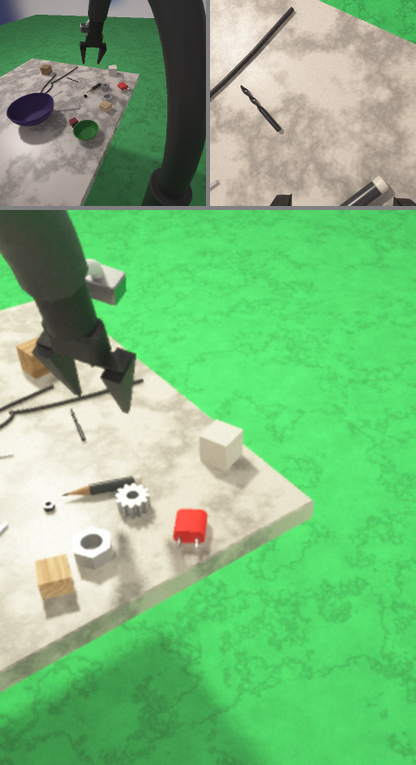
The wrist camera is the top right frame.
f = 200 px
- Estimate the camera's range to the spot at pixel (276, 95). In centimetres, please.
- 24.0 cm
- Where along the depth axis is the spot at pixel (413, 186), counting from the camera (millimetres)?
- 200 mm
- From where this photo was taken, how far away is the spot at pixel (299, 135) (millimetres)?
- 226 mm
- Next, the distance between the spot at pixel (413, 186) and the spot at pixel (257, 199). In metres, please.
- 0.158 m
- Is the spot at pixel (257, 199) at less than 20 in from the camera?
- yes
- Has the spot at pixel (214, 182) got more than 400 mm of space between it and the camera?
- no
